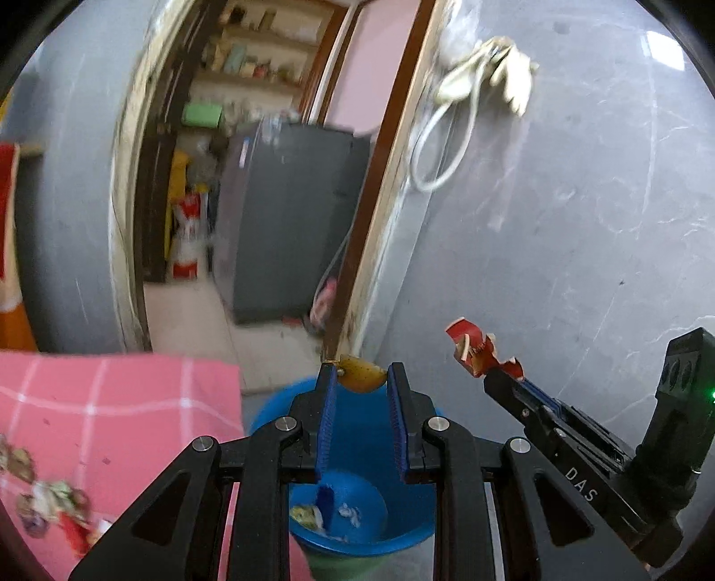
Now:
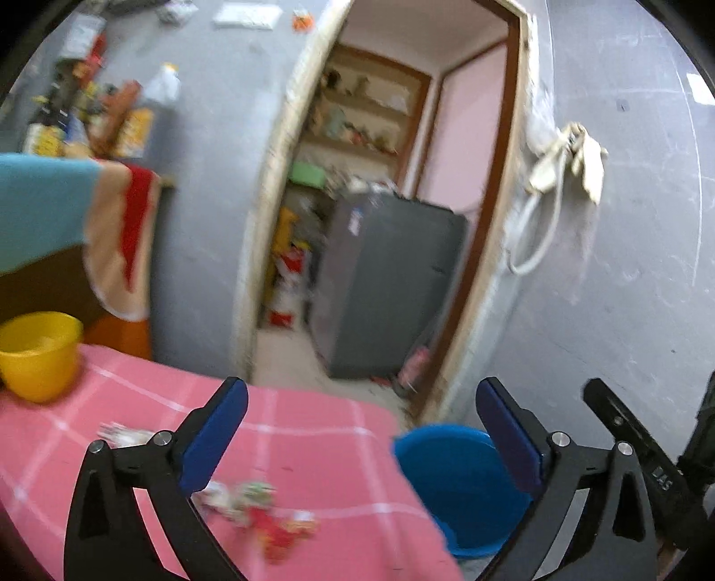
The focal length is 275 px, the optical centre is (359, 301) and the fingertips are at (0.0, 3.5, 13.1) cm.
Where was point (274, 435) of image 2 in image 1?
[98, 417]
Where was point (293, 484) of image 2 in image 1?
[109, 480]
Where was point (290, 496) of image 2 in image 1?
[104, 496]
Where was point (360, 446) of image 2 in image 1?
[182, 424]
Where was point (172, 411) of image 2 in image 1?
[19, 405]
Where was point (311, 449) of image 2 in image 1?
[130, 435]
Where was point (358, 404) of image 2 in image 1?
[193, 366]
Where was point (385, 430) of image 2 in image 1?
[232, 394]
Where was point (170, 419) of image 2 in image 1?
[17, 415]
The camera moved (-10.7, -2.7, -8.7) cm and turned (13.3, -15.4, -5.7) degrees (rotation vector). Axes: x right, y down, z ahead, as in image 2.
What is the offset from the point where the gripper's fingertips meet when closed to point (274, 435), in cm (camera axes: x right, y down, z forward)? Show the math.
Same point in image 1: (98, 417)
Lens distortion: too large to triangulate
Estimated depth ≈ 25.8 cm
Right of the camera ≈ -9.1 cm
Down from the camera ≈ 14.3 cm
From the fingertips = (right, down, depth) - fingertips = (-9.1, 14.3, 25.8) - (0.0, 3.5, 13.1) = (-9.1, 10.8, 12.7) cm
Is that point where the fingertips would close? no
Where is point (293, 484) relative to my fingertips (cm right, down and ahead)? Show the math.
Same point in image 1: (109, 480)
Lens distortion: too large to triangulate
Estimated depth ≈ 20.4 cm
Right of the camera ≈ -5.9 cm
Down from the camera ≈ 16.6 cm
From the fingertips = (right, down, depth) - fingertips = (-5.9, 16.6, 20.4) - (0.0, 3.5, 13.1) = (-5.9, 13.1, 7.3) cm
Is that point where the fingertips would close? no
